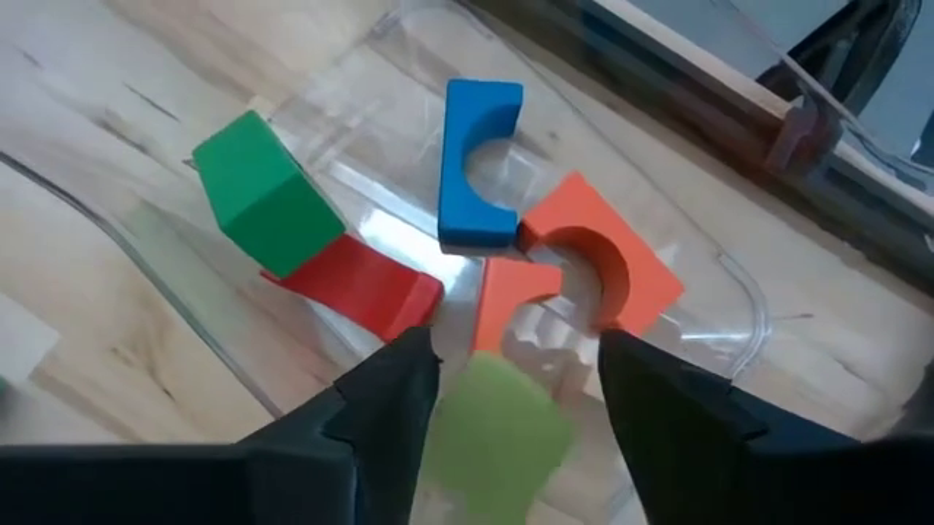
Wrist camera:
Width-wise, the green block seen at (278, 218) comes in at 0.031 m.
From where the picture was taken, the green block seen at (278, 218) is about 0.154 m away.
The actual length of the green block seen at (278, 218) is close to 0.056 m.
